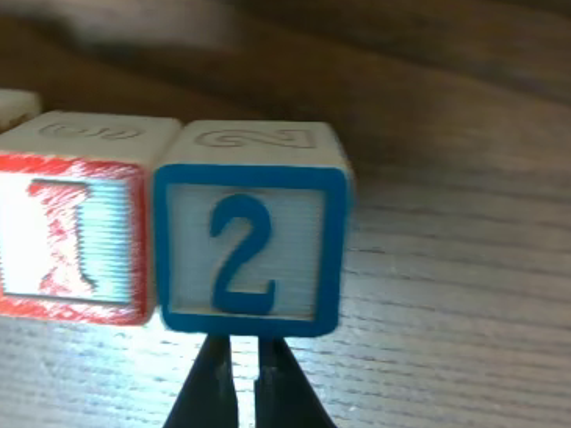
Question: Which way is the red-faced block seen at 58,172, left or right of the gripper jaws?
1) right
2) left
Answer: 2

